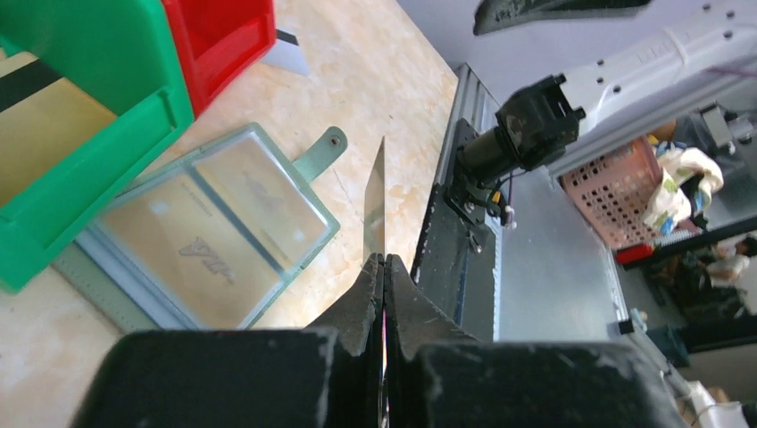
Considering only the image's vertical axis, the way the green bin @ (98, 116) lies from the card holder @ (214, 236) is up.
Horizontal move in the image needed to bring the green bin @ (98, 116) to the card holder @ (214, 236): right.
